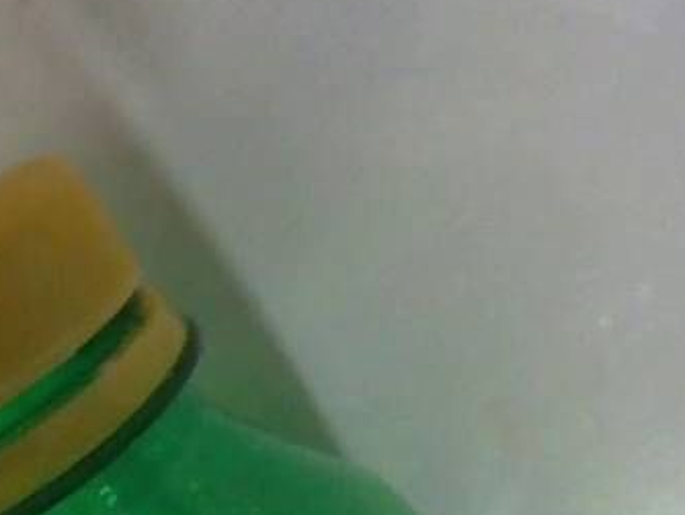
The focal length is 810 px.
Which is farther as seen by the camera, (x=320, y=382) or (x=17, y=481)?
(x=320, y=382)

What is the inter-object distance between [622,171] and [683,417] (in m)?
0.036

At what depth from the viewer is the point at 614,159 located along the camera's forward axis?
9.7 cm

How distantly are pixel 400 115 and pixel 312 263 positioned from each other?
20 millimetres

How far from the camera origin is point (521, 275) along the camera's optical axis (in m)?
0.101

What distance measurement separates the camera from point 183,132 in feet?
0.301

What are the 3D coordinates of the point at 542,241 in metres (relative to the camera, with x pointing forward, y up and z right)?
(0.099, 0.002, 0.024)

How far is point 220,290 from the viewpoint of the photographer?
98 mm

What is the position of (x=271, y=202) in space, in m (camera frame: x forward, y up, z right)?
(0.095, 0.006, -0.008)

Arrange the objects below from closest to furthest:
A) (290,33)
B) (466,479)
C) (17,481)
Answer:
(17,481) → (290,33) → (466,479)

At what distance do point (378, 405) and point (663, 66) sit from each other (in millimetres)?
53

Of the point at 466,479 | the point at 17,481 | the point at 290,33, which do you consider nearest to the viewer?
the point at 17,481

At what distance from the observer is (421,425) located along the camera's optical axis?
0.106 m

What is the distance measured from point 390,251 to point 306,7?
0.029 metres

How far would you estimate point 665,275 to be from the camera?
0.336ft

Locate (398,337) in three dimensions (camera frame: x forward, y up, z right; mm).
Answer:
(102, -10, 7)

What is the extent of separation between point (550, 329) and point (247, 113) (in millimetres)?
46

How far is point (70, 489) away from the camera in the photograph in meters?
0.060

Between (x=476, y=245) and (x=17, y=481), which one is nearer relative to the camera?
(x=17, y=481)

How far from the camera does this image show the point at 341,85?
0.092 metres

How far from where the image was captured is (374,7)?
0.293 ft

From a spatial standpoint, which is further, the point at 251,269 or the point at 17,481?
the point at 251,269

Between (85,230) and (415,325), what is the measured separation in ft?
0.163
